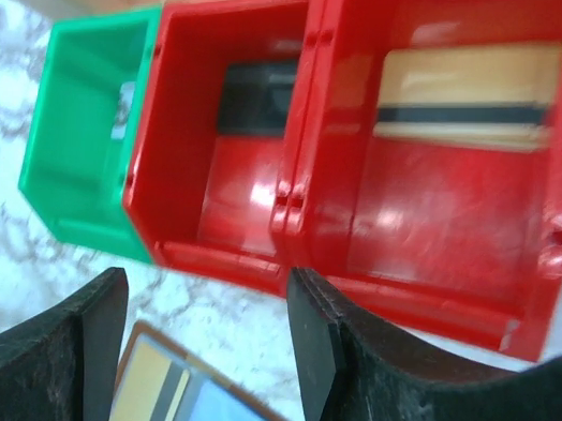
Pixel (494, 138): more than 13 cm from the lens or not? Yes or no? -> Yes.
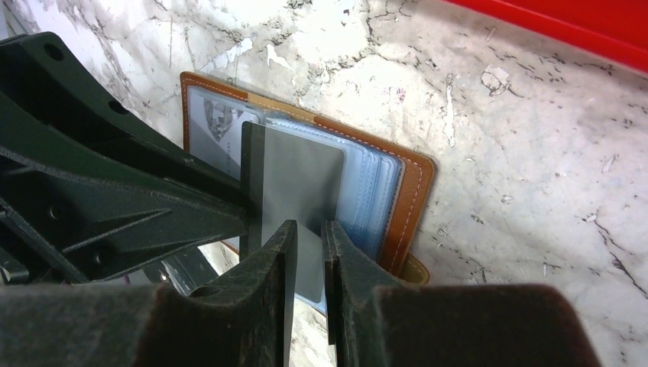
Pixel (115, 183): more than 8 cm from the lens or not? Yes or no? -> Yes.
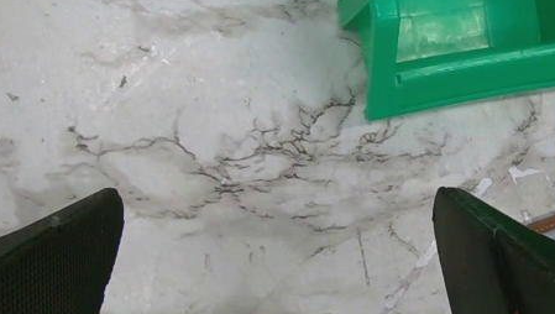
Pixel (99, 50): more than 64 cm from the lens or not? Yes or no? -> No.
